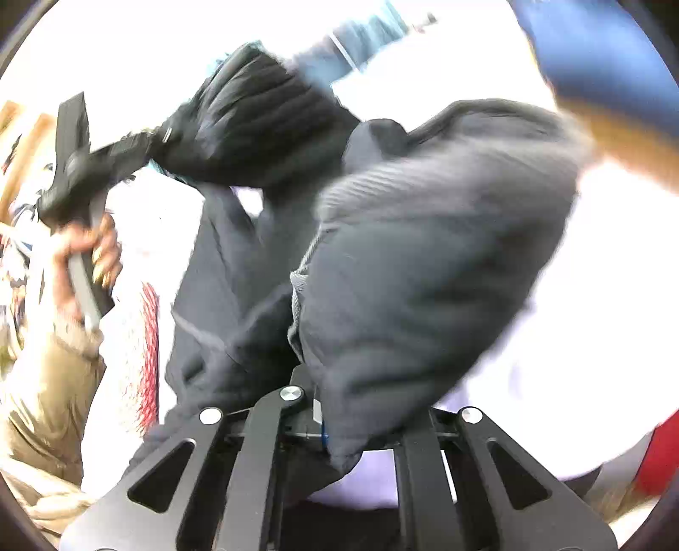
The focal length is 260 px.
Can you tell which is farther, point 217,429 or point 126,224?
point 126,224

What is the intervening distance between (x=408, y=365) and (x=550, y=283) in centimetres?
21.9

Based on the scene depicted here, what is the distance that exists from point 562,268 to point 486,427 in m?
0.215

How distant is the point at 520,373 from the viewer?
186mm

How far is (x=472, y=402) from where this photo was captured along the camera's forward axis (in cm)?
20.5

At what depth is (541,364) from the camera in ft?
0.575

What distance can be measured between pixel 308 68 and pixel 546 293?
857 mm

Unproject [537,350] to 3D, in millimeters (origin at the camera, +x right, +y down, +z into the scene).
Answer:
(180, 65, 181)

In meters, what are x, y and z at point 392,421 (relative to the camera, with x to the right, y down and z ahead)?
(0.014, 0.039, 0.063)

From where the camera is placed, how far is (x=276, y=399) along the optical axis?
7.8 centimetres

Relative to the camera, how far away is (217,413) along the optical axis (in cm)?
6.7

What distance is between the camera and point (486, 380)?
0.204m

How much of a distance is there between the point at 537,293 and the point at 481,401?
4.49 inches

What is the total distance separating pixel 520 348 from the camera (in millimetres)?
192

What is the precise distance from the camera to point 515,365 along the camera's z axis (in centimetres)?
19.1

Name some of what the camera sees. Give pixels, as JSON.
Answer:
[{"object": "jacket", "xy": [424, 263]}]
